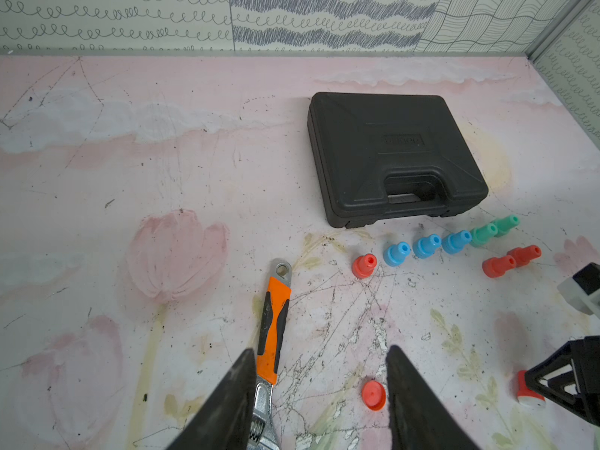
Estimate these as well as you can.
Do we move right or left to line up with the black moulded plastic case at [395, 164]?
right
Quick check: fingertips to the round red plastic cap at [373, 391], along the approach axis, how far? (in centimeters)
10.7
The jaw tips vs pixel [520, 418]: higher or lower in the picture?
Higher
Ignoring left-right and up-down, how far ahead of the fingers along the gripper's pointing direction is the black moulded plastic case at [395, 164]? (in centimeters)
27.1
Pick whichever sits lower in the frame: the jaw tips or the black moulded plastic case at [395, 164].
The jaw tips
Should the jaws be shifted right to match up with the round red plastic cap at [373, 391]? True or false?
True
